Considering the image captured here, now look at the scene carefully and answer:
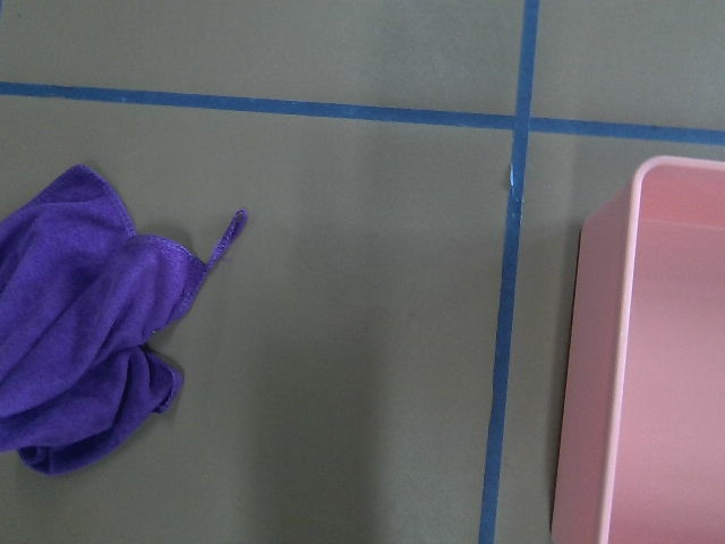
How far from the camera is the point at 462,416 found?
353 mm

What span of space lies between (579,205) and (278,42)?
24.1 cm

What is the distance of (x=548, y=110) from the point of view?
14.10 inches

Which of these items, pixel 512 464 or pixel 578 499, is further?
pixel 512 464

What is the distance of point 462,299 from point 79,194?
283mm

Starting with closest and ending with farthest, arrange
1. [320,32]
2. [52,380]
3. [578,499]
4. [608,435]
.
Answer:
[608,435], [578,499], [52,380], [320,32]

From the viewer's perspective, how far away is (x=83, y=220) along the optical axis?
1.211ft

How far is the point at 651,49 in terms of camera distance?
35.5 centimetres

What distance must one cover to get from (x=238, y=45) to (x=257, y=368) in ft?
0.76

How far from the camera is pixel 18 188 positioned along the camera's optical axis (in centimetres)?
38.8

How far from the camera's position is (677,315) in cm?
34.0

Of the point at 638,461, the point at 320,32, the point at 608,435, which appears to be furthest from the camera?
the point at 320,32

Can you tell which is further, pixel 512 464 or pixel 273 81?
pixel 273 81

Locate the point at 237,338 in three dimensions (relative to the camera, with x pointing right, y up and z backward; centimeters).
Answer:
(-8.9, -4.8, -36.8)

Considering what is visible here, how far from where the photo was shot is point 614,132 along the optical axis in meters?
0.35

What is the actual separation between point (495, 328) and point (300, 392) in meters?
0.14

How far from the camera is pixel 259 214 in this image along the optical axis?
1.217 ft

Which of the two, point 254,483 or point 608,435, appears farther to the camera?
point 254,483

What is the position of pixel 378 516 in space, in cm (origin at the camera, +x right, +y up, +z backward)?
(1.0, -16.6, -35.4)

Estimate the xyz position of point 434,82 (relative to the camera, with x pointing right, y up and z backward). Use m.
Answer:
(0.049, 0.131, -0.366)

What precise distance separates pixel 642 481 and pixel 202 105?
0.39 meters

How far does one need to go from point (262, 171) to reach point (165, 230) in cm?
8.1

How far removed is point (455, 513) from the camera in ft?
1.15
